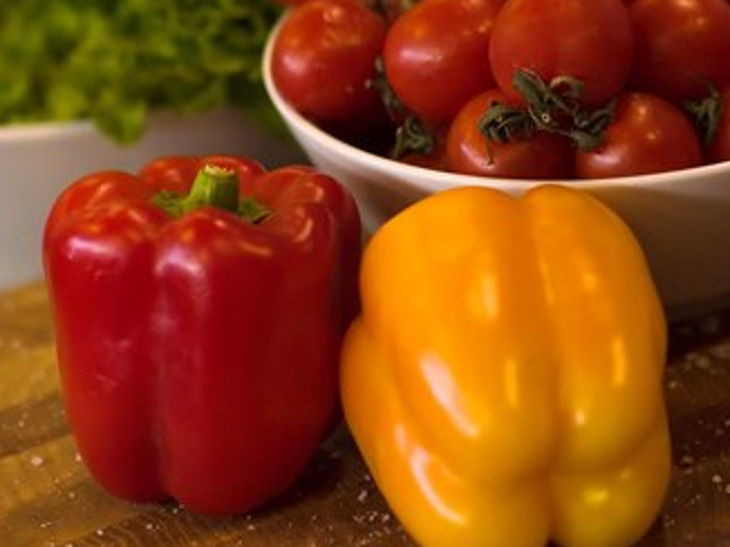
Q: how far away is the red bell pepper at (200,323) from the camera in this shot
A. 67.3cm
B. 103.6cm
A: A
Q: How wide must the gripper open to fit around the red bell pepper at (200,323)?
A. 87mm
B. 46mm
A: A
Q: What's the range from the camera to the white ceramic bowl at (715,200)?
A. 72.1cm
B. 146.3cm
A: A
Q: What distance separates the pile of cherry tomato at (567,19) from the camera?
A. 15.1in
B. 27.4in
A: B
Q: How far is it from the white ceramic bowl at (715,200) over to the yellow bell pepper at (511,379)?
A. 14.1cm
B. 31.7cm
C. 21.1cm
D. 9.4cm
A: D
